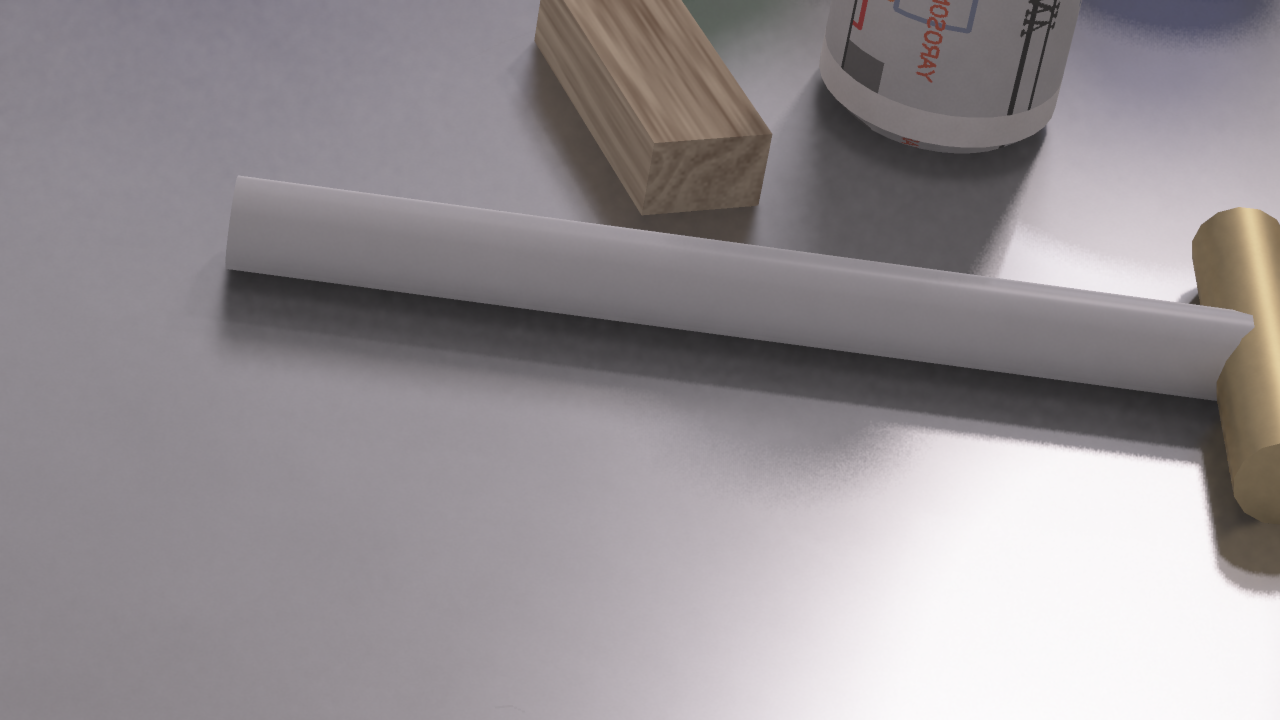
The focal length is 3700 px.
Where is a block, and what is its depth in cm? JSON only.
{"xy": [657, 102], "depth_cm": 104.0}
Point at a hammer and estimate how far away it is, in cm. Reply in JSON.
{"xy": [814, 298], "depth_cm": 97.8}
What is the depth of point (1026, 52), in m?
1.065
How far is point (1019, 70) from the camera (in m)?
1.068
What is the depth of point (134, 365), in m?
0.945
